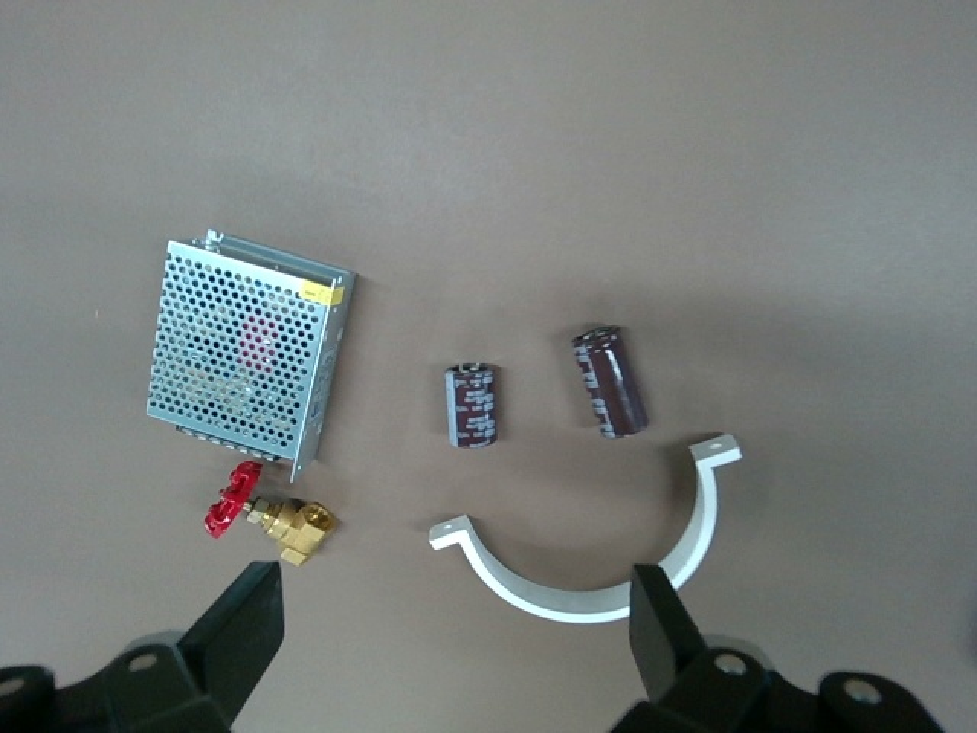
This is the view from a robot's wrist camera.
lateral correction for the perforated metal box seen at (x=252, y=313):
Left
TCP to the white curved clip along tool axis:
214 millimetres
the white curved clip alignment move from the gripper's centerline:
Right by 61 millimetres, down by 110 millimetres
nearer jaws the brass fitting vs the electrolytic capacitor seen at (x=602, y=358):
The electrolytic capacitor
Image up/down needed from the gripper's centerline for the perforated metal box:
Up
TCP approach offset of the perforated metal box:
182 millimetres
